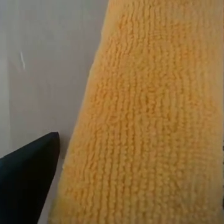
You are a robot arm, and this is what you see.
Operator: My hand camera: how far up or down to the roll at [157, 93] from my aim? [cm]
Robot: 3.6 cm up
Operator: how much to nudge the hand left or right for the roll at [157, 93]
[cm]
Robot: 0.8 cm right
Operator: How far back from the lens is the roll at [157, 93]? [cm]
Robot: 7.3 cm
